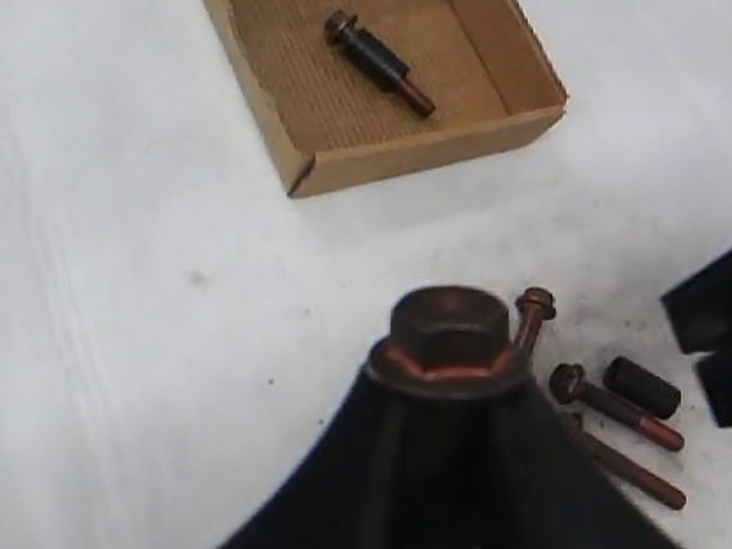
1. please estimate depth for the surface at column 581, row 125
Give it in metres. Format: JSON
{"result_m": 0.506}
2. From the camera, how far is the surface at column 222, row 410 in metres? Format: JSON
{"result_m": 0.367}
3. Depth-wise, the surface at column 606, row 539 or the surface at column 576, row 386: which comes first? Format: JSON
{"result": "surface at column 606, row 539"}
4. Distance of the surface at column 65, row 340 from the lens in metres? Format: JSON
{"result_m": 0.359}
5. Which sits further from the lens, the surface at column 345, row 256 or the surface at column 528, row 373? Format: JSON
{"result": "surface at column 345, row 256"}
6. So how far is the surface at column 65, row 340 from the surface at column 345, row 256 in metres? Format: JSON
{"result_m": 0.127}
